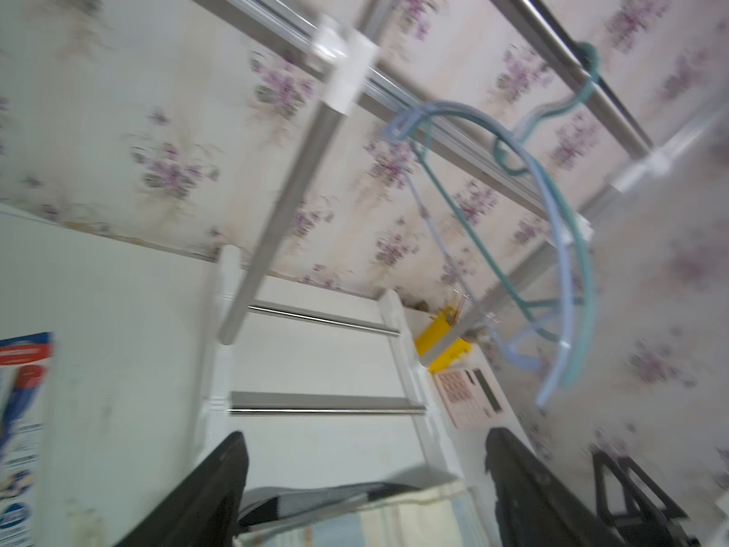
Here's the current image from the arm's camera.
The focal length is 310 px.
1. Work out whether the spot at (191, 426) or the spot at (357, 153) is the more distant one.
(A) the spot at (191, 426)
(B) the spot at (357, 153)
(B) the spot at (357, 153)
2. Depth estimate for the spot at (323, 482), please.
(A) 131.0 centimeters
(B) 41.7 centimeters
(C) 61.0 centimeters
(D) 89.4 centimeters
(B) 41.7 centimeters
3. What's the range from the camera to the spot at (205, 180)?
(A) 25.5 centimeters
(B) 49.5 centimeters
(B) 49.5 centimeters
4. How far does the spot at (588, 140) sit from the spot at (323, 482)?
(A) 77.8 centimeters
(B) 168.4 centimeters
(A) 77.8 centimeters
5. The spot at (588, 140) further away than the spot at (381, 117)?
(A) Yes
(B) No
(A) Yes
6. The spot at (302, 387) — depth?
(A) 24.9 centimeters
(B) 49.2 centimeters
(B) 49.2 centimeters
